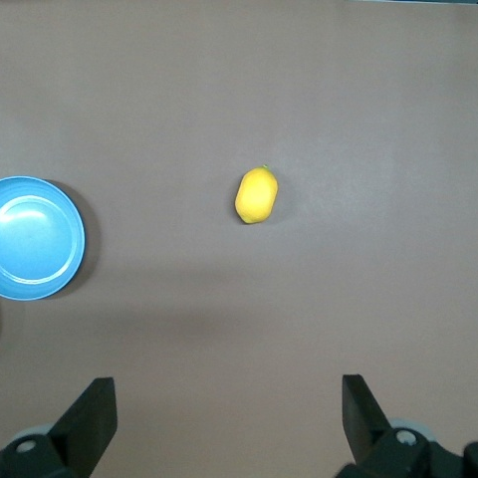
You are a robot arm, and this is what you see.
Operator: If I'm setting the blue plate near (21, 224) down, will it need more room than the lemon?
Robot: Yes.
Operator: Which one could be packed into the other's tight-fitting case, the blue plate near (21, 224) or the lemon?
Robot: The lemon.
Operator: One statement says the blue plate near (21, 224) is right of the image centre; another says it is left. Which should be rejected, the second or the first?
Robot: The first.
